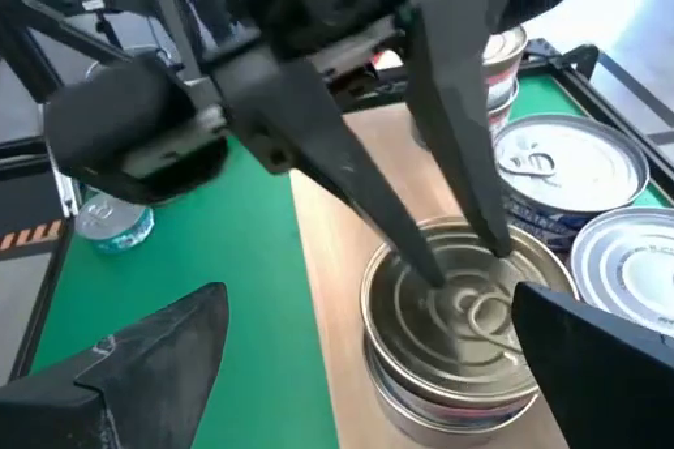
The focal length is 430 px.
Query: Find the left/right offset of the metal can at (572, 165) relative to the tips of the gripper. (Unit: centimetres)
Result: 12.6 right
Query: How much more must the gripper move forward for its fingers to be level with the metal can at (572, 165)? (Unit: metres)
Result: 0.153
